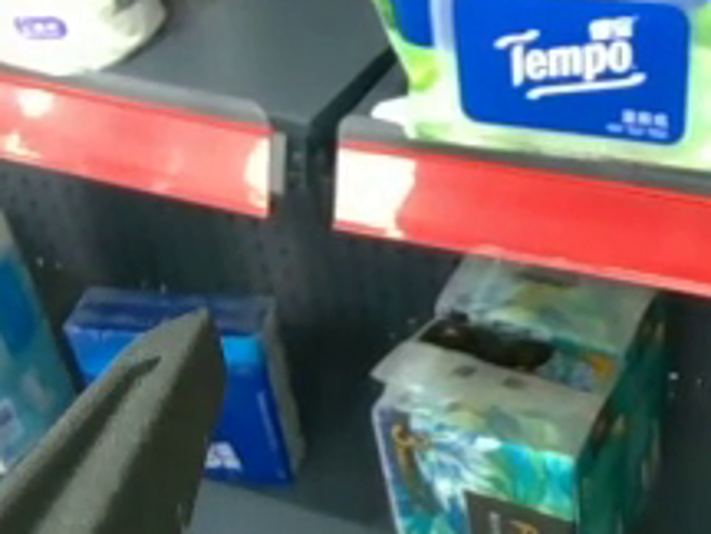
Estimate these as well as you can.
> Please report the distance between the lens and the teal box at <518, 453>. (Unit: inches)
Approximately 23.9 inches
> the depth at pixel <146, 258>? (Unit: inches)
Approximately 40.5 inches
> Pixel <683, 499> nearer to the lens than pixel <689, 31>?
No
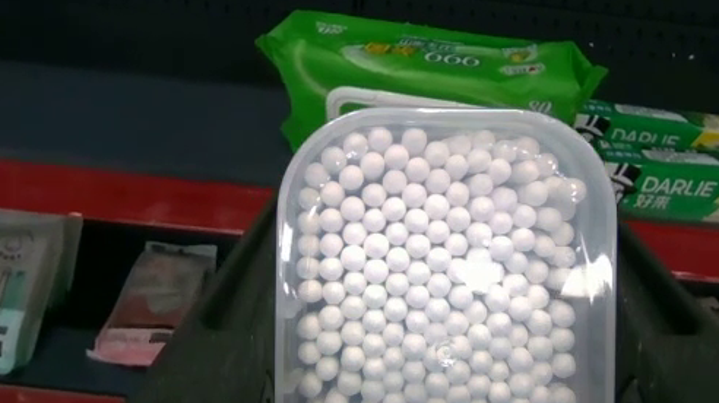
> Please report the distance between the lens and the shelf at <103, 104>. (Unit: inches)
Approximately 17.4 inches
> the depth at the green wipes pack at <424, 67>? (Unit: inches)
Approximately 11.6 inches
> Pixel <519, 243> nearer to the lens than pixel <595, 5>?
Yes
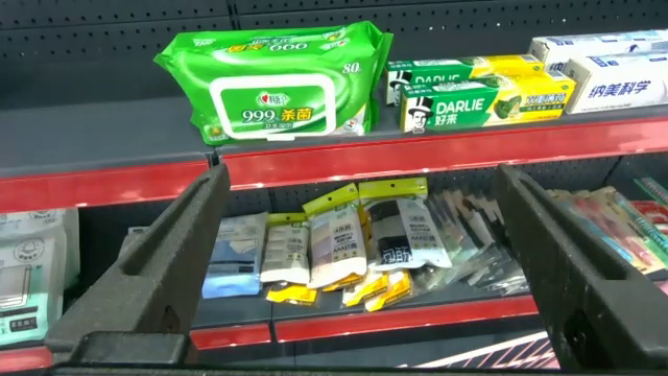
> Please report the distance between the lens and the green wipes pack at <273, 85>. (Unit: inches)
Approximately 12.4 inches
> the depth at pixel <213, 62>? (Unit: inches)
Approximately 12.1 inches
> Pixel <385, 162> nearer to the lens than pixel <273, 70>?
No
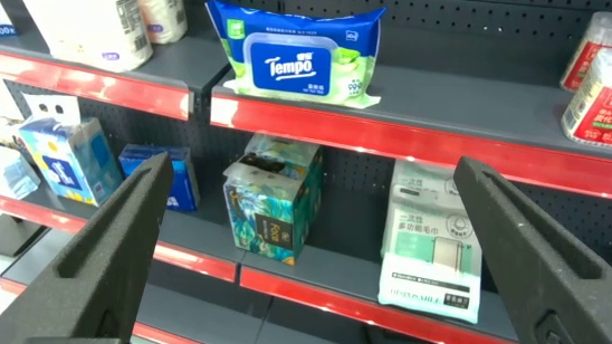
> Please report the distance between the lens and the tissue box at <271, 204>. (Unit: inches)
Approximately 24.7 inches
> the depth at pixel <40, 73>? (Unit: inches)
Approximately 20.4 inches
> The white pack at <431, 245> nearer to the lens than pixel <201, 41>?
No
